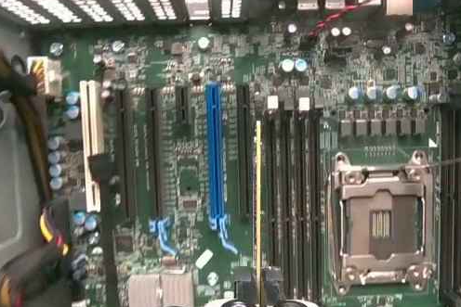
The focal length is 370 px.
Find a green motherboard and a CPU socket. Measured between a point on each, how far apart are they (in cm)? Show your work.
Green motherboard: pixel (330, 96), depth ≈ 25.6 cm
CPU socket: pixel (379, 205), depth ≈ 25.8 cm
Offset across the image ≈ 8.4 cm
Depth offset = 25.8 − 25.6 = 0.2 cm
Total distance = √(offset across the image² + depth offset²) = √(8.4² + 0.2²) = 8.4 cm
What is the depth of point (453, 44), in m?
0.256
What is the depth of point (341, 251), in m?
0.259
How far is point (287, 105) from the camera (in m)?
0.237
